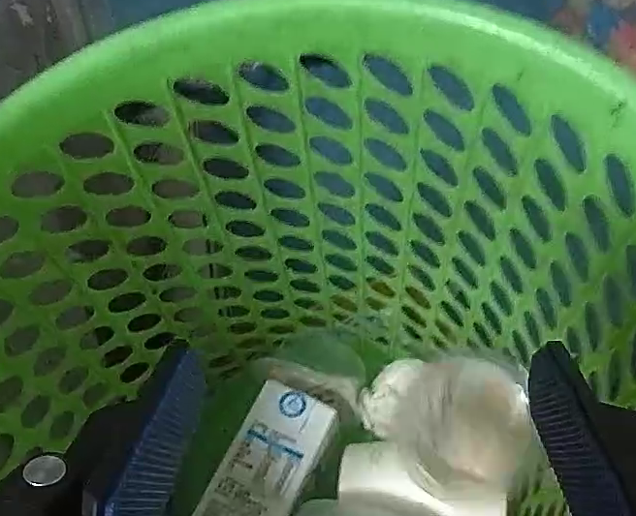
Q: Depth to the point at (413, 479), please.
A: Roughly 27.8 cm.
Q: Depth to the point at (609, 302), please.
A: Roughly 19.7 cm.
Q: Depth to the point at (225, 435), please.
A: Roughly 31.9 cm.
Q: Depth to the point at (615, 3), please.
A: Roughly 48.7 cm.
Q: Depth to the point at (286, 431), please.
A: Roughly 29.6 cm.
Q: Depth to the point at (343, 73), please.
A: Roughly 21.4 cm.
